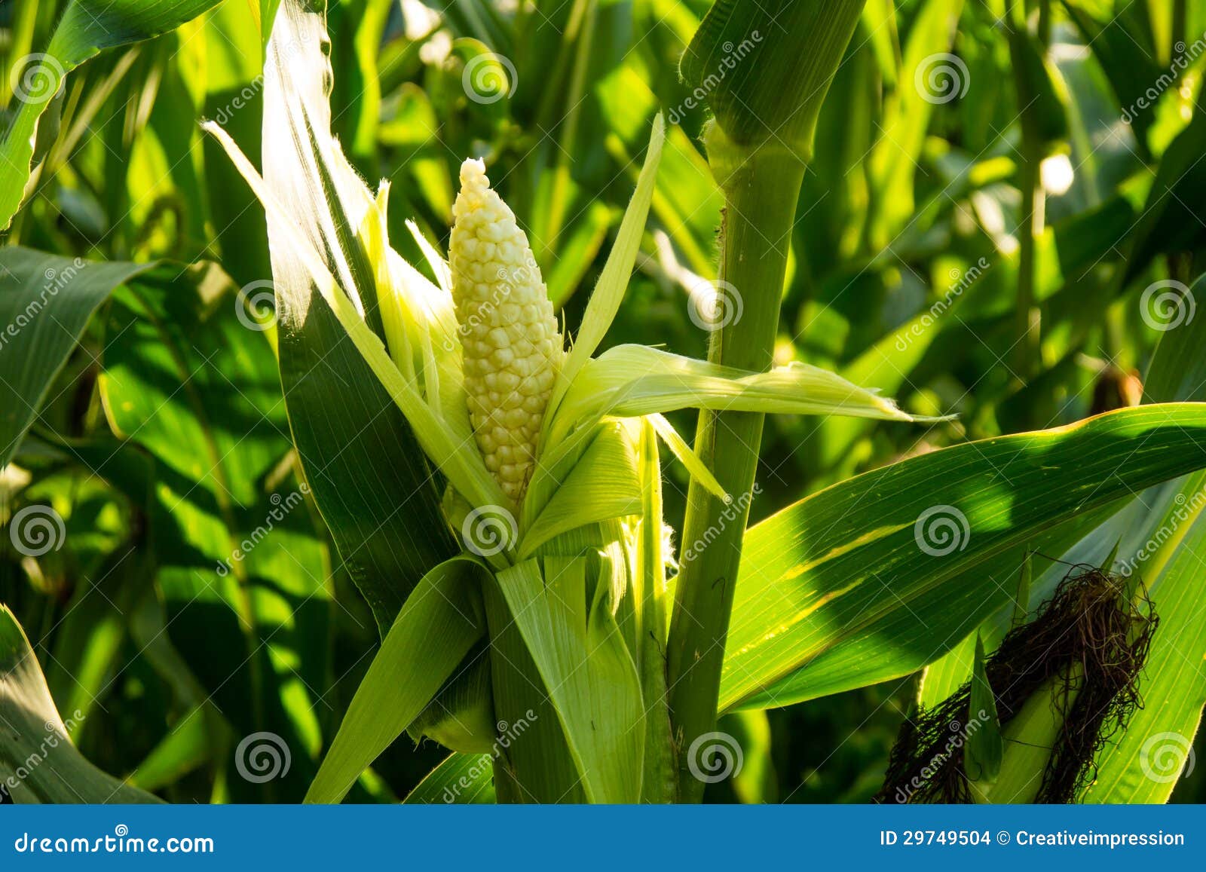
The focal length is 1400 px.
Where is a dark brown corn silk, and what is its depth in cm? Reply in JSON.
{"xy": [1030, 665], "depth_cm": 64.4}
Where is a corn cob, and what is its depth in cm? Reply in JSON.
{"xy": [502, 331], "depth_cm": 55.8}
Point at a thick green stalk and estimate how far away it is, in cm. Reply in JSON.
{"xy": [730, 431], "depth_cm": 56.6}
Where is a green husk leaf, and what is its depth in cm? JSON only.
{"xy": [377, 353], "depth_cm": 55.4}
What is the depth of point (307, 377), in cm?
57.3
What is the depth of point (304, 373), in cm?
57.2
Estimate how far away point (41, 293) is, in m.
0.71
